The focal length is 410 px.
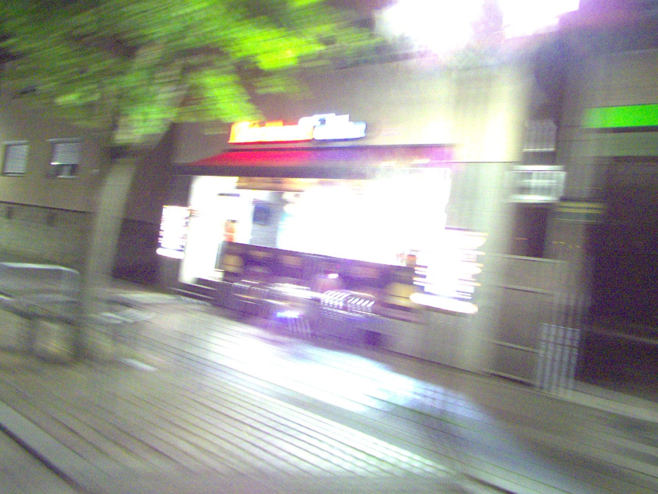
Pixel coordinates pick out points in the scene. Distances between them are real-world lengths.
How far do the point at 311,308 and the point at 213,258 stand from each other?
4179 millimetres

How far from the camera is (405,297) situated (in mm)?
7079

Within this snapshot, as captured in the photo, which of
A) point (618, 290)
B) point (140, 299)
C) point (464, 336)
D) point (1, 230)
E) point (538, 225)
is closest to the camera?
point (464, 336)

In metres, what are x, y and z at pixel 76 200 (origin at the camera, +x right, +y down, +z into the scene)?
(-8.04, -1.43, 13.32)

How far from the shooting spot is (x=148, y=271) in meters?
13.4

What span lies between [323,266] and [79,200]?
949 centimetres

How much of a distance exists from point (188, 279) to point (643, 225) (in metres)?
11.1

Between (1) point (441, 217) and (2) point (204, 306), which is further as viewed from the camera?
(2) point (204, 306)

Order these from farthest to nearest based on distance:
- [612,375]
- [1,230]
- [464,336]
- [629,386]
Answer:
[1,230] → [612,375] → [629,386] → [464,336]

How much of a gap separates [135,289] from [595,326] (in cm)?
1909

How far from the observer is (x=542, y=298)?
19.4ft

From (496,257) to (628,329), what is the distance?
17512 millimetres

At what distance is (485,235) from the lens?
6361 mm

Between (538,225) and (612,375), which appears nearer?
(612,375)

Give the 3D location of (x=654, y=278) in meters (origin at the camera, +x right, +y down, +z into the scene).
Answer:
(30.29, 2.85, 36.56)

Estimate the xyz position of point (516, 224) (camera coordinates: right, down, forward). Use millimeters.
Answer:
(3466, -407, 7385)

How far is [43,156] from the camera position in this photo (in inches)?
586

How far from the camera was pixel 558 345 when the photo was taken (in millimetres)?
5563

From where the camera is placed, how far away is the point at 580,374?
23.8 feet

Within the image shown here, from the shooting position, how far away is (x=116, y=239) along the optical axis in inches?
527

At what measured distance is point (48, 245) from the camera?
558 inches

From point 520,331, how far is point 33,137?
17.4m

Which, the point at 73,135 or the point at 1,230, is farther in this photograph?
the point at 1,230
